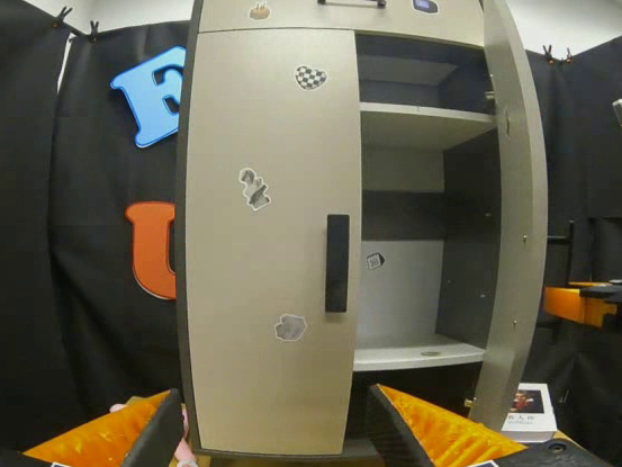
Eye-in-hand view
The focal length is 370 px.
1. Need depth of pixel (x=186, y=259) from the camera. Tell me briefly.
It's roughly 487 millimetres from the lens.
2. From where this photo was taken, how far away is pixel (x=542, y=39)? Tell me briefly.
It's about 1025 millimetres away.
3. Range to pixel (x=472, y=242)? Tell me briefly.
Close to 632 millimetres.
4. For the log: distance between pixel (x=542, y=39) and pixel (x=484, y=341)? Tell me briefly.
Roughly 1358 millimetres.
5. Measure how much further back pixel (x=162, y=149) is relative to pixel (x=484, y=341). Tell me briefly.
By about 377 millimetres.
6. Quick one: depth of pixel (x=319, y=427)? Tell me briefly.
Roughly 519 millimetres from the viewpoint.
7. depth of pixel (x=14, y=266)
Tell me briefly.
Approximately 670 millimetres.
